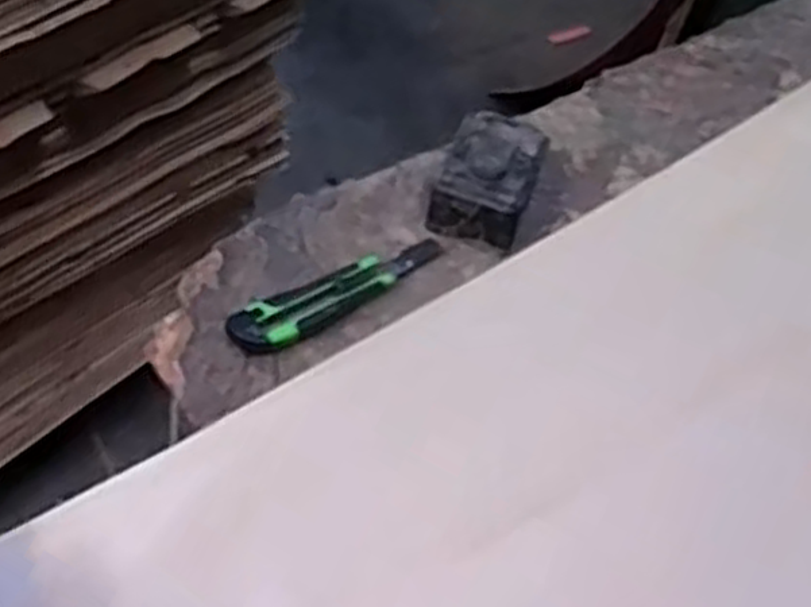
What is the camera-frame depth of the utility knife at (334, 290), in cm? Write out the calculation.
Opposite edges: (228, 337), (442, 252)
Physical size parallel to the image plane ~ 18.4 cm
Apparent size = sqrt((442 - 228)**2 + (337 - 252)**2) = 230 px
Focal length ~ 1000 px
Distance from the camera = focal length * physical size / apparent size = 1000 * 18.4 / 230 = 80.0 cm
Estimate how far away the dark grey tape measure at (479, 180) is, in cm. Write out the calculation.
Opposite edges: (507, 116), (466, 239)
Physical size parallel to the image plane ~ 11.1 cm
Apparent size = sqrt((507 - 466)**2 + (239 - 116)**2) = 130 px
Distance from the camera = focal length * physical size / apparent size = 1000 * 11.1 / 130 = 85.4 cm
